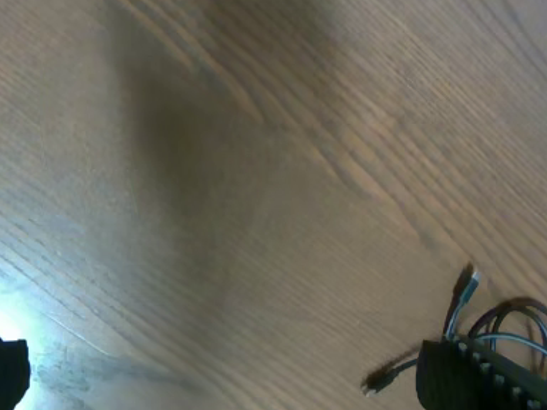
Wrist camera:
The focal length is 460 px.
- Need depth of the spot at x=476, y=292 from the camera. Report lengths in centimeters.
- 41.0 centimetres.
- Note to self: check how much farther the spot at x=489, y=150 is from the camera than the spot at x=324, y=2. Report lengths in centimeters.
- 5.9 centimetres.
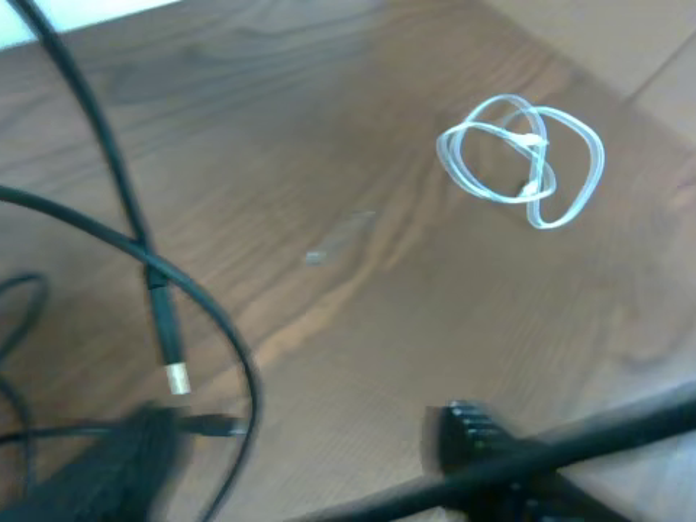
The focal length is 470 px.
- Need depth of the spot at x=224, y=251 from the camera. Report lengths in centimeters.
- 32.9 centimetres.
